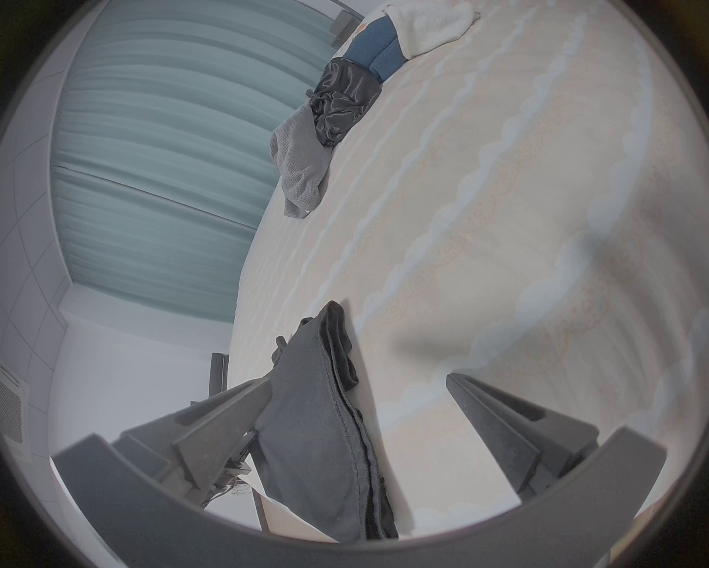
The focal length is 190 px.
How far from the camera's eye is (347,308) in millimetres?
179

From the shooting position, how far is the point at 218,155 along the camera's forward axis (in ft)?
3.34

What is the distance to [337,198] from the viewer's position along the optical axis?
25.9 centimetres

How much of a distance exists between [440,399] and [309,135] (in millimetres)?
437

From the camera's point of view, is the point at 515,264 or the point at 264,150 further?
the point at 264,150

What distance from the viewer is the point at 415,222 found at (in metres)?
0.14

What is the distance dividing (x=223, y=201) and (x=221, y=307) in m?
1.38

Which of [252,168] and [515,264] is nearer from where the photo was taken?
[515,264]

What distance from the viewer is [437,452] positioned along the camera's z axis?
0.266 ft

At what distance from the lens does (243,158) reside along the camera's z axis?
1100mm

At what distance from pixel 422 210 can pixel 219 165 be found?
63.41 inches

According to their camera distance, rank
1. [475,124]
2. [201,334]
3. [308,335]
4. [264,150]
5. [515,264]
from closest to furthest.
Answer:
[515,264]
[475,124]
[308,335]
[264,150]
[201,334]

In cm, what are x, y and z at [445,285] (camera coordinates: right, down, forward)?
(5.4, 0.0, 10.8)

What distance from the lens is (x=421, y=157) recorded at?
0.476ft

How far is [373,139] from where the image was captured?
22.2cm

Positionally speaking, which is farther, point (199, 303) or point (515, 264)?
point (199, 303)

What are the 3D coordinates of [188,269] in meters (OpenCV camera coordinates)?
(-1.691, -0.157, 1.570)

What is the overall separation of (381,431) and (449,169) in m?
0.19

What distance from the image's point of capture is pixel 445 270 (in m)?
0.11

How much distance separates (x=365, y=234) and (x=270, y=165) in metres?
1.45

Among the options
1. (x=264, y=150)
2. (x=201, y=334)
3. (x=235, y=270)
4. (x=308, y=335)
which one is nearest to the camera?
(x=308, y=335)

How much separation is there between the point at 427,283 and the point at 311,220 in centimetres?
26.2

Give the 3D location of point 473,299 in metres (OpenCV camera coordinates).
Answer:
(0.064, 0.008, 0.093)
